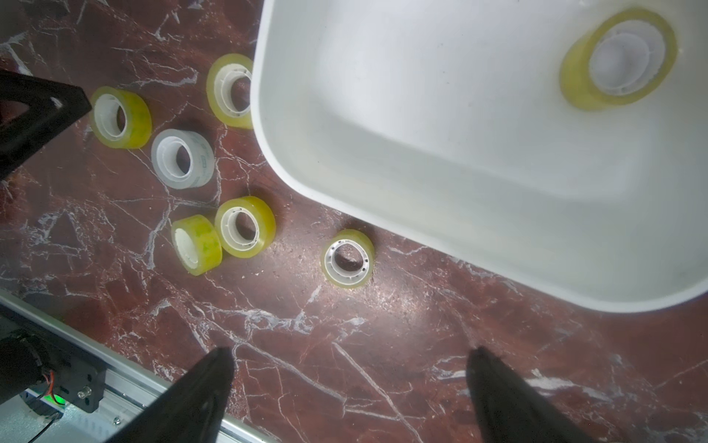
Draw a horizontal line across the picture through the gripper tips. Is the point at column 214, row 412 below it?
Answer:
yes
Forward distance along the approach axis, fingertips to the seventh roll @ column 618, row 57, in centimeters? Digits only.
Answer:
11.3
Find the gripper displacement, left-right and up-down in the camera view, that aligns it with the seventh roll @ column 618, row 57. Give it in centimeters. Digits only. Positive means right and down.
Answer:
[16.2, -10.1]
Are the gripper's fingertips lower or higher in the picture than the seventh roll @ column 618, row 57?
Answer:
lower
